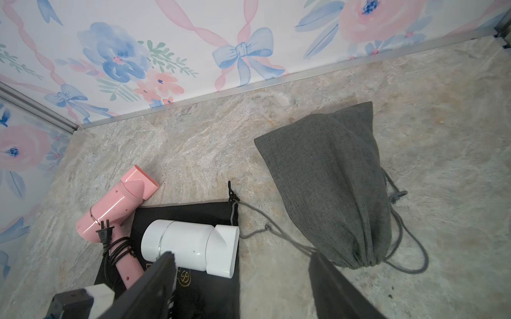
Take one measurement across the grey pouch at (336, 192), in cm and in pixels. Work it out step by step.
Actual span ≈ 15.3 cm
Edge pixels: (287, 211), (386, 173)
Span in pixels = √((386 − 287)² + (211 − 173)²) = 106 px
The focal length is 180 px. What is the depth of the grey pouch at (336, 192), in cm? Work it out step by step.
Distance from the camera = focal length × actual span ÷ span in pixels = 180 × 15.3 ÷ 106 = 26.0 cm
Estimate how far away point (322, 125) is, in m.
0.30
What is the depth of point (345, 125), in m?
0.30
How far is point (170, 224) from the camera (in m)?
0.34
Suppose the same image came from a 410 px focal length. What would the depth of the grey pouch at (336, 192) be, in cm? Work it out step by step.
Distance from the camera = focal length × actual span ÷ span in pixels = 410 × 15.3 ÷ 106 = 59.2 cm
